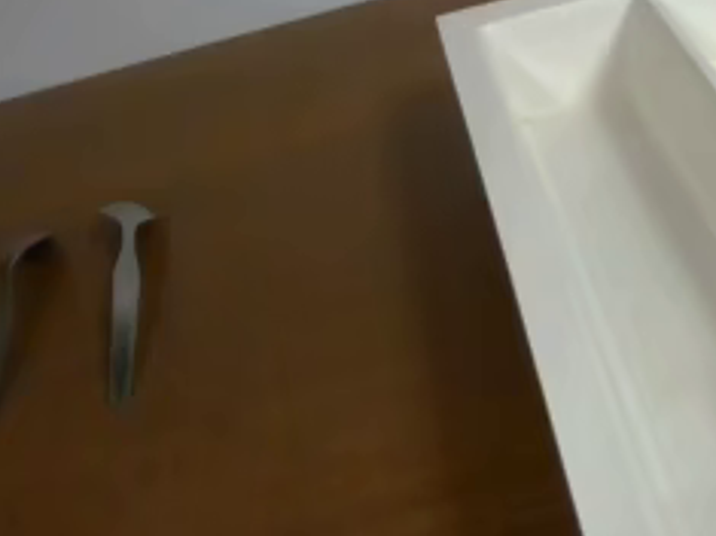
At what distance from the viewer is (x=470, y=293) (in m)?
0.374

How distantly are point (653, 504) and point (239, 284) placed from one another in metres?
0.231

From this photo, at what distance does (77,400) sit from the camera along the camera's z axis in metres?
0.392

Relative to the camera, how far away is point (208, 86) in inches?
22.77

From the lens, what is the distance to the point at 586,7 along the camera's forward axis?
16.77 inches

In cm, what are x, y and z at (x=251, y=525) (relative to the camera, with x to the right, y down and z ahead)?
(-3.2, 8.1, 32.1)

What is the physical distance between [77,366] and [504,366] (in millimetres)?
175

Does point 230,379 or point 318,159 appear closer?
point 230,379

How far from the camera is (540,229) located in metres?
0.315

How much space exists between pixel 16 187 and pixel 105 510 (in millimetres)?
255

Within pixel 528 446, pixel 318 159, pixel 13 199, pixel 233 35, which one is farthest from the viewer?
pixel 233 35

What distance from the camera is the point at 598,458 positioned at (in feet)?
0.785

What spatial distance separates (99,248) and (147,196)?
0.132 feet

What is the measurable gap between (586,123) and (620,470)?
0.234 metres

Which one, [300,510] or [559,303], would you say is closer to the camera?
[559,303]

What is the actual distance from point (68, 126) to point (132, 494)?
304 mm

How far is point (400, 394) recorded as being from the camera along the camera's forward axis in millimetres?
344

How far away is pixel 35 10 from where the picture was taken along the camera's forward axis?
61.5 cm

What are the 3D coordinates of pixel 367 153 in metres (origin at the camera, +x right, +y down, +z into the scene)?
(0.005, -0.055, 0.472)

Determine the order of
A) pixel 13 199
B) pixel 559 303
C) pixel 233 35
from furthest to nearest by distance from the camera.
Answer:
pixel 233 35 → pixel 13 199 → pixel 559 303

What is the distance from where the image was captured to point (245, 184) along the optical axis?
483 millimetres

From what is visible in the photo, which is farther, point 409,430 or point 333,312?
point 333,312

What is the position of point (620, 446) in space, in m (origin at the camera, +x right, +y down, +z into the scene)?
(0.065, 0.044, 0.240)
